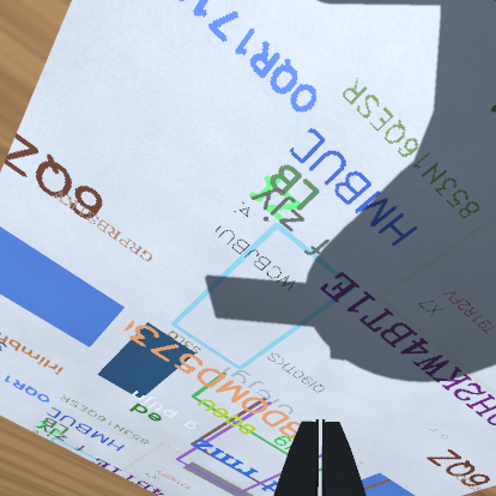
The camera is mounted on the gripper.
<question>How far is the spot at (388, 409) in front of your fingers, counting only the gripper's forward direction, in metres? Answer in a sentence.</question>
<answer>The remaining forward travel before the fingers are even with the spot at (388, 409) is 0.043 m.</answer>
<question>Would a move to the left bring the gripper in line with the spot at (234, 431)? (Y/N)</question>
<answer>Y</answer>
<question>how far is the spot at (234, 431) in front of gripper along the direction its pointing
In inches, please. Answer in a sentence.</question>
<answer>Looking down the gripper's axis, the fingertips are behind the spot at (234, 431) by 2.4 in.</answer>
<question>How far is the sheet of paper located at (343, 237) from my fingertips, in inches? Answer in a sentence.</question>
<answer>The sheet of paper located at (343, 237) is located 2.1 in from the end effector's fingertips.</answer>
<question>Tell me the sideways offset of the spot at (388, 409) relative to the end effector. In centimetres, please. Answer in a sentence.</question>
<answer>The side offset from the fingertips to the spot at (388, 409) works out to 2.5 cm to the right.</answer>
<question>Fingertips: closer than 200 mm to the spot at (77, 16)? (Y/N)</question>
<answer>Y</answer>
